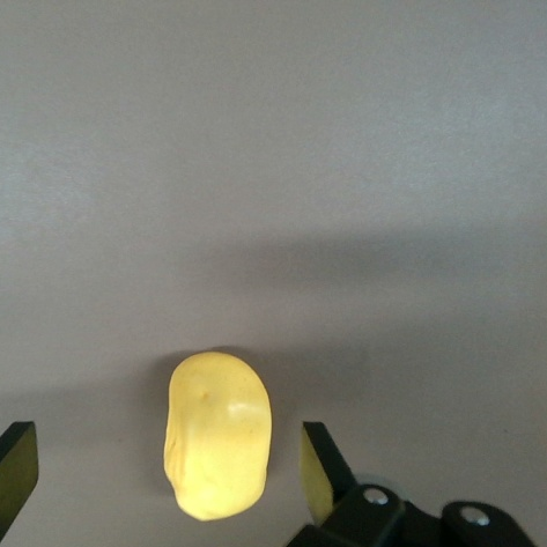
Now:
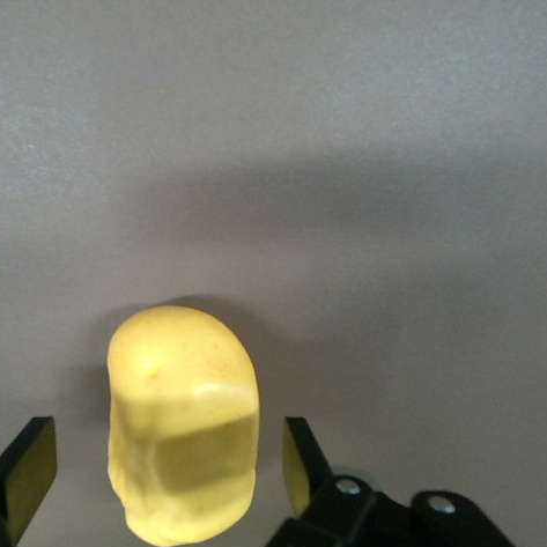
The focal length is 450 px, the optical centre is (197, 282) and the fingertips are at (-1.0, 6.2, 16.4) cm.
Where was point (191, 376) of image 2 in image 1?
[229, 398]
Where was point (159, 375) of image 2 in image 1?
[208, 396]
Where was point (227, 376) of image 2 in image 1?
[251, 399]
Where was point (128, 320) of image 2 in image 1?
[187, 360]
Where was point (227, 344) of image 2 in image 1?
[252, 378]
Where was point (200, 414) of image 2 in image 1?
[233, 424]
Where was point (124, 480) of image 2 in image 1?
[177, 469]
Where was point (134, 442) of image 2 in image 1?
[188, 442]
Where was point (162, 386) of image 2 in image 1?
[210, 404]
